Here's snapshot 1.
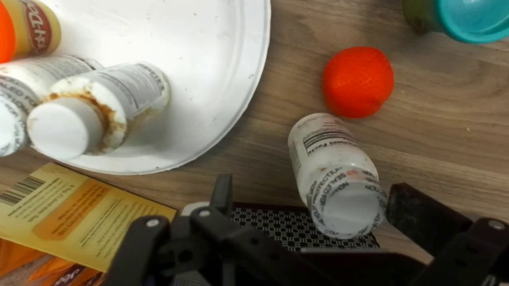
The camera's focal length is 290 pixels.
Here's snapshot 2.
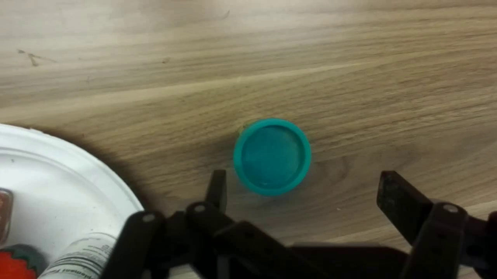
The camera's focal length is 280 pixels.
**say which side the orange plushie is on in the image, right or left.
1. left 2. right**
1

